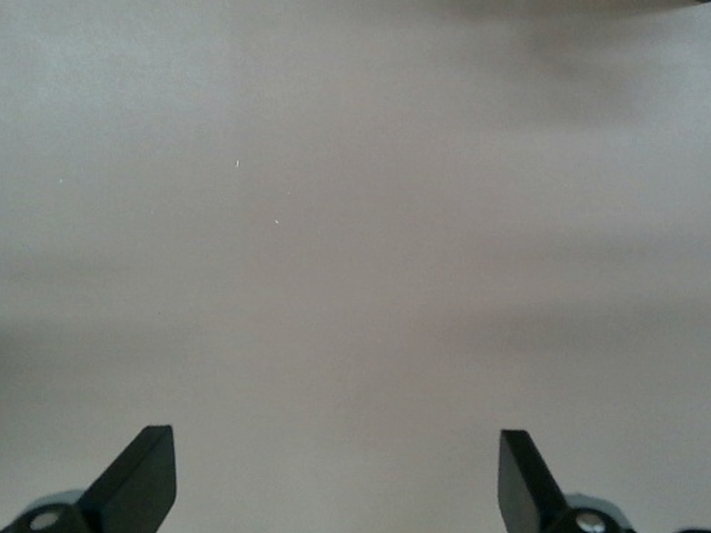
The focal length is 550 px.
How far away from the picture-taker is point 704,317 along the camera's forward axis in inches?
22.30

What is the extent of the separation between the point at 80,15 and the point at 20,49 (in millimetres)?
65

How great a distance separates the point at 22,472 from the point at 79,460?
0.213 ft

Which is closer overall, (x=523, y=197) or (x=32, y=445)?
(x=523, y=197)

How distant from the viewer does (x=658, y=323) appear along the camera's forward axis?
1.868 ft

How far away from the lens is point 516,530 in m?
0.128

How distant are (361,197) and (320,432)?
0.849ft

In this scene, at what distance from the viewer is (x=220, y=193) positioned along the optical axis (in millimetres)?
542

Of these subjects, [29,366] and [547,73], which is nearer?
[547,73]

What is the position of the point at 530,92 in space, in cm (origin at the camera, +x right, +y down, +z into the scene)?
(16.7, -16.6, 51.2)

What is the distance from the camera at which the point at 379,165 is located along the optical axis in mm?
532

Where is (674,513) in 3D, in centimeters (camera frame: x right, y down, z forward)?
(36.8, 28.5, 62.9)

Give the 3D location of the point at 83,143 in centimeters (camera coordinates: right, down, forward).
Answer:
(-25.9, -11.8, 53.1)

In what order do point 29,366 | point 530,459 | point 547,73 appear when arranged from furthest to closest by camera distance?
1. point 29,366
2. point 547,73
3. point 530,459

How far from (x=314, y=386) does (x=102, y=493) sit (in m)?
0.478

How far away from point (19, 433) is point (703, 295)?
0.741 meters

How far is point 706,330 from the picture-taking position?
0.570m

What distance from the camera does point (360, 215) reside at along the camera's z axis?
0.545 m

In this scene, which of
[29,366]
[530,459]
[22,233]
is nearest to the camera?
[530,459]

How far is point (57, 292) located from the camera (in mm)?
570

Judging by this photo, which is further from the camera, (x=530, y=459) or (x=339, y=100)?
(x=339, y=100)

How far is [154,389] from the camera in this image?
23.51 inches

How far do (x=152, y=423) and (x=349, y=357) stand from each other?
0.737 feet
